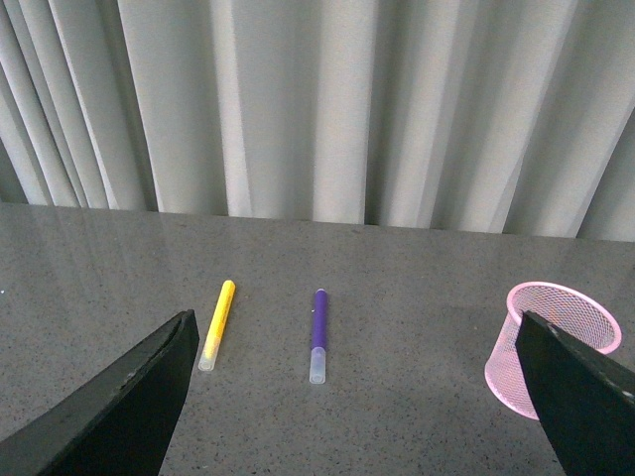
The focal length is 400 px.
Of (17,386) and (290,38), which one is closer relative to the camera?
(17,386)

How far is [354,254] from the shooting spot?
59.4 cm

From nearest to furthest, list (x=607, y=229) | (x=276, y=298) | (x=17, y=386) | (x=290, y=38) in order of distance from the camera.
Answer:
(x=17, y=386) → (x=276, y=298) → (x=290, y=38) → (x=607, y=229)

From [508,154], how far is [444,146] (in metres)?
0.095

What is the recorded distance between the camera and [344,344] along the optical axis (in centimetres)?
43.7

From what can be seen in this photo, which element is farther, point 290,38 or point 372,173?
point 372,173

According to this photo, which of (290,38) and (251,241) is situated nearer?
(290,38)

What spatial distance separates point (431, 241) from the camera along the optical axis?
63.8 cm

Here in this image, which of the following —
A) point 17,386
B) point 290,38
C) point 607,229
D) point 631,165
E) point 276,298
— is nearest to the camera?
point 17,386

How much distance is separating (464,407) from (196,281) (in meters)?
0.350

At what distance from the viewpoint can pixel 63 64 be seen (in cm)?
53.7

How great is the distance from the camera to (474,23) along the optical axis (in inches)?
20.48

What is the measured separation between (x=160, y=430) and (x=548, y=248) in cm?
68.8

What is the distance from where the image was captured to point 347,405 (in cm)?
37.0

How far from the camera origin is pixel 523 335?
9.7 cm

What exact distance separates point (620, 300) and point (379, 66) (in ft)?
1.497

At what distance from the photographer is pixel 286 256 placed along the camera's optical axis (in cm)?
58.1

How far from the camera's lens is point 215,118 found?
2.033 feet

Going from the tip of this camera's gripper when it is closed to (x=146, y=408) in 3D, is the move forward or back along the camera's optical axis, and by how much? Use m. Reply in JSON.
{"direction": "back", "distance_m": 0.026}

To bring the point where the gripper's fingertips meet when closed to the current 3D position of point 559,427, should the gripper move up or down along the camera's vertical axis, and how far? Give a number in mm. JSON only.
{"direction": "down", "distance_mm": 18}

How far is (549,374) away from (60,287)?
56.6cm

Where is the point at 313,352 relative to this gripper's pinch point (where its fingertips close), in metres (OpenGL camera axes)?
(-0.013, -0.092, -0.311)

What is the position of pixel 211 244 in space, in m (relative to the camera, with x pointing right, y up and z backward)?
(-0.160, -0.001, -0.600)

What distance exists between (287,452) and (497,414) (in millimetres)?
199

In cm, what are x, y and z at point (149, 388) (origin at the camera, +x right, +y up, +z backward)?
(-3.2, -2.8, -7.6)

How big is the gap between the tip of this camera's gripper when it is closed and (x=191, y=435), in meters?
0.301

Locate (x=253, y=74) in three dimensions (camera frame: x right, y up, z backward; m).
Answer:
(-0.088, 0.234, -0.546)
